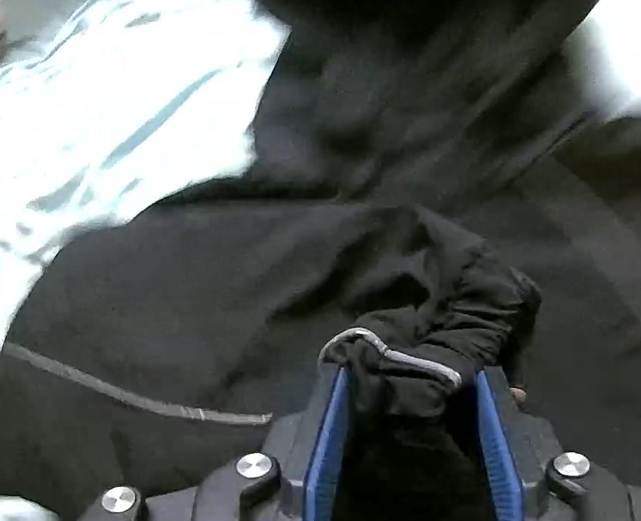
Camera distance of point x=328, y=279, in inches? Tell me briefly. It's about 9.1in away.
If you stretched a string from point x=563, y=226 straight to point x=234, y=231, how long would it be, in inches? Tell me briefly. Close to 7.3in.
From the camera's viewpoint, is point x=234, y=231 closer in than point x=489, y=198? no
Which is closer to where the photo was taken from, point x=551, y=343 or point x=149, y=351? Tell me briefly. Point x=551, y=343 is nearer the lens.
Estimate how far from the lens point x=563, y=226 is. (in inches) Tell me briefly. 8.4in from the camera.
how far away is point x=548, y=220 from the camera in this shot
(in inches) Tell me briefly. Approximately 8.6in.
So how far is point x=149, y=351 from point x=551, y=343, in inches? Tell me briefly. That's roughly 8.2in.
